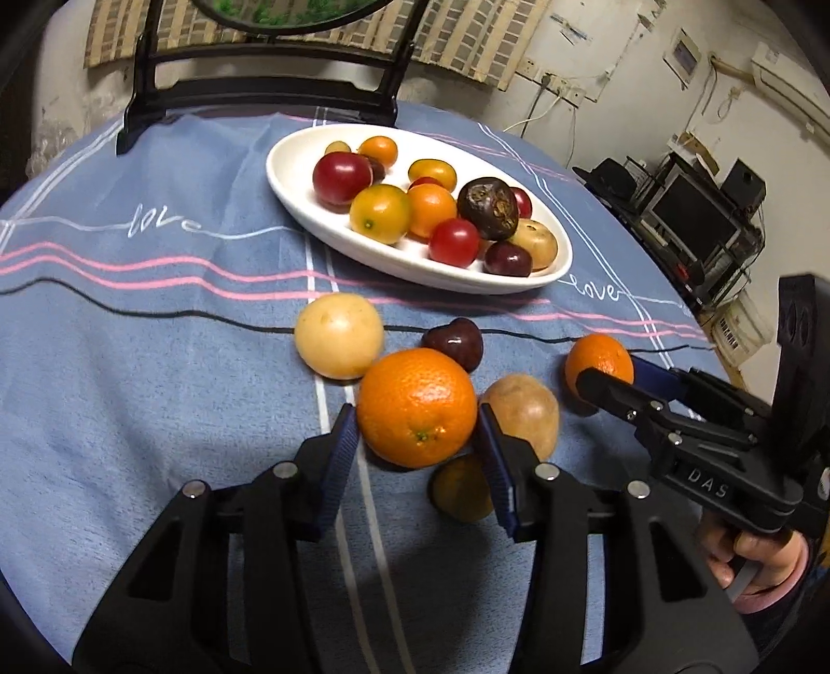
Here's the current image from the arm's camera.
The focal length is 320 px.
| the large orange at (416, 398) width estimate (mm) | 44 |
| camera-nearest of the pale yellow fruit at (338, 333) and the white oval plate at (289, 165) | pale yellow fruit |
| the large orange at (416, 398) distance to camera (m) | 0.105 |
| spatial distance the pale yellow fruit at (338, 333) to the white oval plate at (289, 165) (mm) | 166 |
